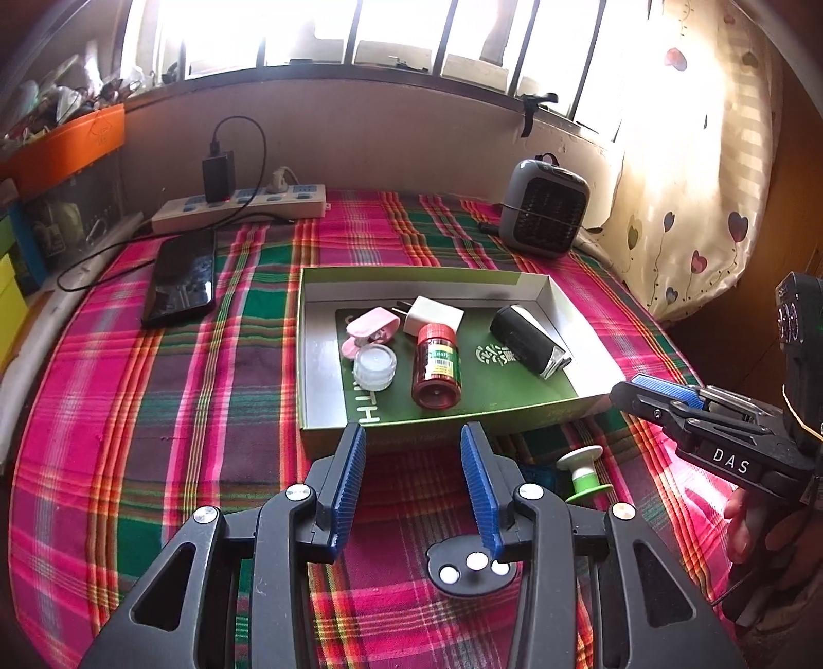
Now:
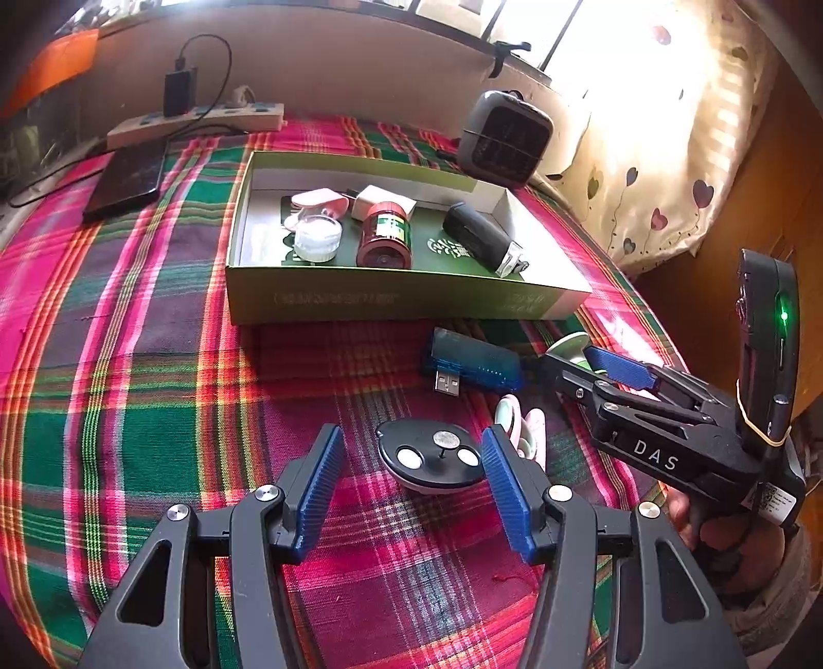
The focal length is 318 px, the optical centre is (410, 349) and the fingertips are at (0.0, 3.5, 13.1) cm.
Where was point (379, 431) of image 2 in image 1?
[429, 553]
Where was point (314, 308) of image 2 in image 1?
[377, 447]
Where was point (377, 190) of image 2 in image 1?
[426, 303]
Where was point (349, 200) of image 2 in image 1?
[400, 317]
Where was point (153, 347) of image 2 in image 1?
[237, 475]
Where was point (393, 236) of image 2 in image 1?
[443, 374]
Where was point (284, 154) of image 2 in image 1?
[332, 262]
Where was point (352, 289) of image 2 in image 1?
[409, 434]
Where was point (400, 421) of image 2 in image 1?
[448, 540]
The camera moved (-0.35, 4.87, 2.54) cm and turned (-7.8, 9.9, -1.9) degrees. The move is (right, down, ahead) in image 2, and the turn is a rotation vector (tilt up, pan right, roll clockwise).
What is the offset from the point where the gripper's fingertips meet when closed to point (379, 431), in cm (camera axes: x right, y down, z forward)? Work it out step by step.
In image 1: (429, 553)
Lens distortion: too large to triangulate
Estimated depth ≈ 12.1 cm
Right of the camera = (x − centre x) × depth / focal length = (379 − 410) × 12.1 / 318 = -1.2 cm
Down from the camera = (y − centre y) × depth / focal length = (431 − 349) × 12.1 / 318 = 3.1 cm
From the fingertips = (right, down, depth) − fingertips = (-1.2, 3.1, 12.1) − (0.0, 3.5, 13.1) = (-1.2, -0.4, -1.0) cm
If I closed now, would that point be between the fingertips? yes
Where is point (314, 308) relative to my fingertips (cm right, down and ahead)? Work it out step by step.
In image 1: (377, 447)
Lens distortion: small
Corrected for the turn = (377, 447) rotated by (7.8, -9.9, 1.9) degrees = (319, 402)
Parallax in y = 402 − 308 = 94 px
Pixels from centre = 402 − 349 = 53 px
Depth = (focal length × move down − pixels from centre × move ahead) / parallax = (318 × 4.87 − 53 × 2.54) / 94 = (1548.66 − 134.62) / 94 = 1414.04 / 94 = 15.0 cm
Right of the camera ≈ -4.8 cm
Down from the camera ≈ -2.0 cm
From the fingertips = (right, down, depth) − fingertips = (-4.8, -2.0, 15.0) − (0.0, 3.5, 13.1) = (-4.8, -5.5, 1.9) cm
If I closed now, would that point be between the fingertips? no
